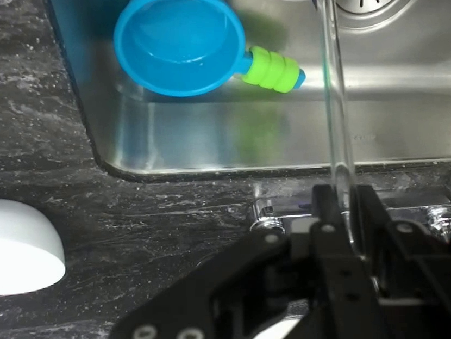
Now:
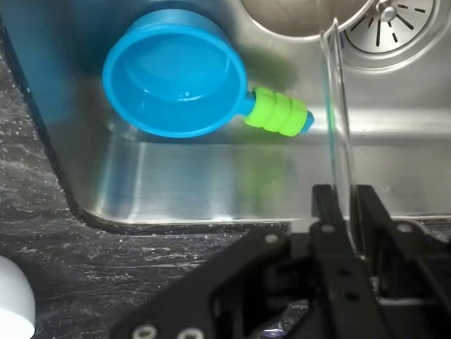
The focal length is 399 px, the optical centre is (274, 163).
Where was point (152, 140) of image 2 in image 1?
[158, 100]
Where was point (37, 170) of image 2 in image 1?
[68, 120]
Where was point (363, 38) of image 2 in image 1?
[348, 0]
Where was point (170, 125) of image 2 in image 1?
[174, 85]
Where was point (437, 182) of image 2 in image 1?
[416, 131]
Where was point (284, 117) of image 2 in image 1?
[279, 74]
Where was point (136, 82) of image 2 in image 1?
[141, 45]
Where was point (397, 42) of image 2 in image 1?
[379, 3]
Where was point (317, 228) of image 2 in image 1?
on the gripper
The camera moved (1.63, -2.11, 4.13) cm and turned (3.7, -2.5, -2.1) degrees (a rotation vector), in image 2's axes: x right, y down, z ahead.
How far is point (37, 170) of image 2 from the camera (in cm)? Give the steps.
In image 1: (68, 120)
Lens distortion: small
Without the rotation = (68, 120) rotated by (-3.7, 2.5, 2.1) degrees = (92, 140)
Shift in x = 92 - 37 = 55 px
Pixels from centre = 92 - 274 = -182 px
Depth = (focal length * move right - pixels from centre * move ahead) / shift = (399 * 1.63 - (-182) * 4.13) / 55 = (650.37 - (-751.66)) / 55 = 1402.03 / 55 = 25.5 cm
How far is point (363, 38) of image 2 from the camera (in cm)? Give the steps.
In image 1: (348, 0)
Lens distortion: small
Without the rotation = (348, 0) rotated by (-3.7, 2.5, 2.1) degrees = (370, 31)
Shift in x = 370 - 363 = 7 px, too small to triangulate
Estimated depth ~ 37.7 cm
